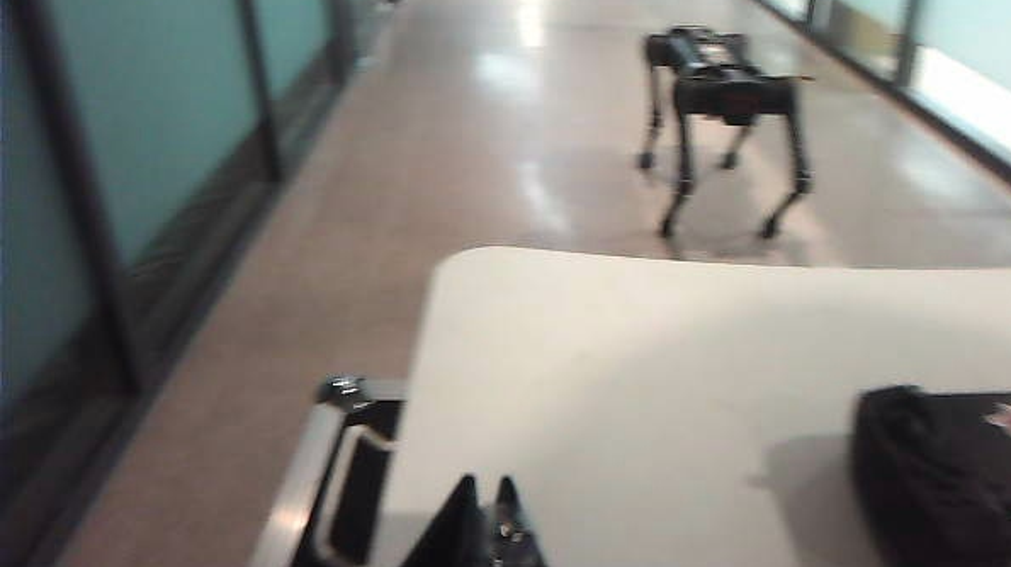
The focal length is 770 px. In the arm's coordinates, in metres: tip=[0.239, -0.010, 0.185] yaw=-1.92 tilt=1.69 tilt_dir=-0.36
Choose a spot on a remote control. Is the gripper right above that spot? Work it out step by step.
Remote control: at (969, 476)
Spot straight below the gripper: below the picture
Error right in the picture ≈ 0.196 m
Error up in the picture ≈ 0.214 m
Picture right, in the arm's axes = (cos(yaw), sin(yaw)) = (cos(-1.92), sin(-1.92)) = (-0.342, -0.940)
Picture up, in the arm's axes = (-sin(yaw), cos(yaw)) = (0.940, -0.342)
Move = error right × picture right + error up × picture up = 0.196 × (-0.342, -0.940) + 0.214 × (0.940, -0.342) = (0.134, -0.257) m
Goal = tip + move = (0.239, -0.010) + (0.134, -0.257) = (0.373, -0.267) m
Length of the move = √(0.134² + (-0.257)²) = 0.290 m
Lined up (within 0.02 m)? 0.290 ≥ 0.02, so no
